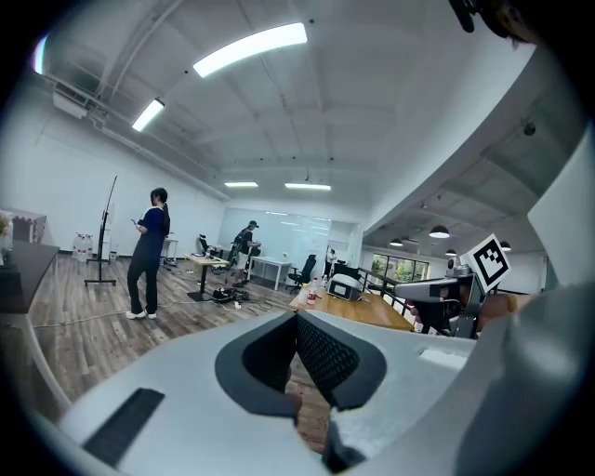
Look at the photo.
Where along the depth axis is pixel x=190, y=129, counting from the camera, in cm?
269.6
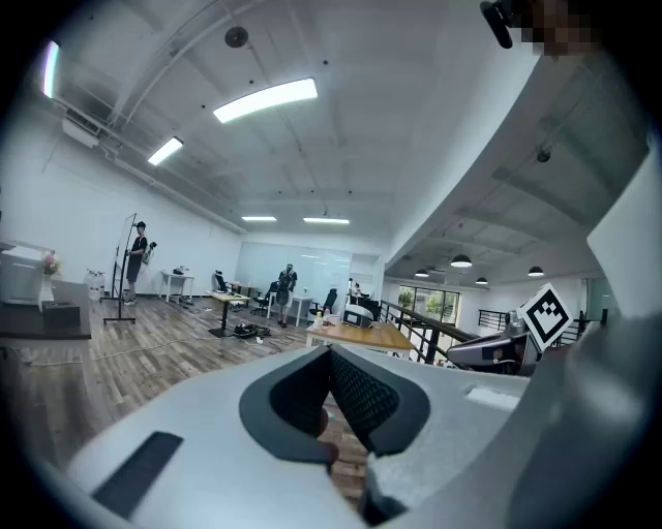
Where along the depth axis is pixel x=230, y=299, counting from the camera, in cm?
226.8
